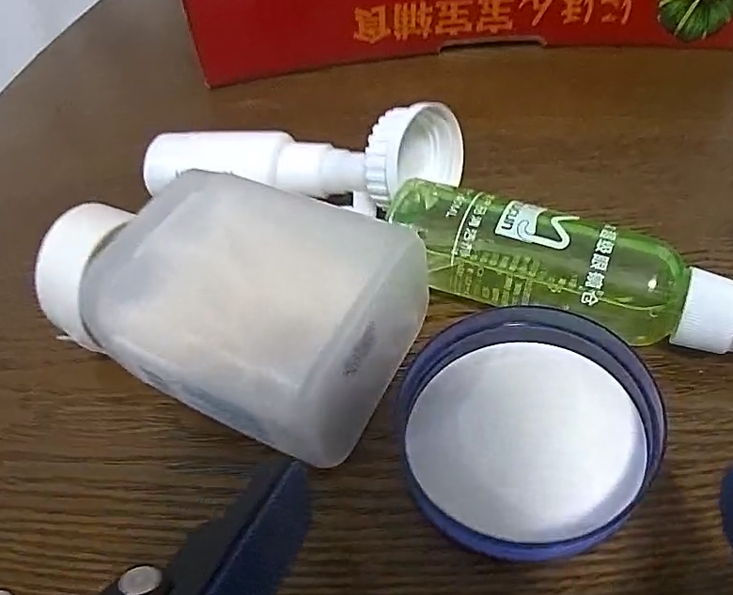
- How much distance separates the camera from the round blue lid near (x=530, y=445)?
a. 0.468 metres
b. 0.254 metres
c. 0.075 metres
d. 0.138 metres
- d
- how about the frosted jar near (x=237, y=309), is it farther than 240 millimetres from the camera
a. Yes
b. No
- b
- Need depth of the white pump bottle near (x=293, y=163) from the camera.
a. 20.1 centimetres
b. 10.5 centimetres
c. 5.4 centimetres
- a
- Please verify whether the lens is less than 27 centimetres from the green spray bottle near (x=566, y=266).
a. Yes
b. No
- a
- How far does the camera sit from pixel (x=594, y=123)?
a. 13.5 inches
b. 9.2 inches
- b
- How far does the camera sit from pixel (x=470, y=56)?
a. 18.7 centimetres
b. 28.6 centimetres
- b
